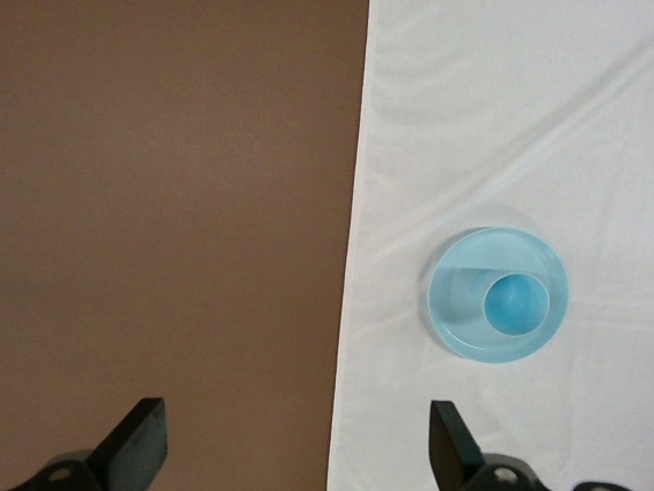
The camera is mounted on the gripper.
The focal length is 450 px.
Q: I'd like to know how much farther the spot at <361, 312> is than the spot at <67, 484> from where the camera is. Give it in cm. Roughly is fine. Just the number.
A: 52
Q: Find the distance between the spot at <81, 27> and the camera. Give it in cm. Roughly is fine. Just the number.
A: 59
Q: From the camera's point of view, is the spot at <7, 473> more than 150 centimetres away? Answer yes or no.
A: no
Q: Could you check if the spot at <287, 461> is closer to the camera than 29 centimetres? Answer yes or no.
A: no
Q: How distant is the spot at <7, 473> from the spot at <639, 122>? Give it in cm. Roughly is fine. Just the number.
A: 102
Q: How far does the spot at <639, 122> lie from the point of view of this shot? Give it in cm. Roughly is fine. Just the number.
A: 57
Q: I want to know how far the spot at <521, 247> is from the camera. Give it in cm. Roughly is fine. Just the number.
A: 59
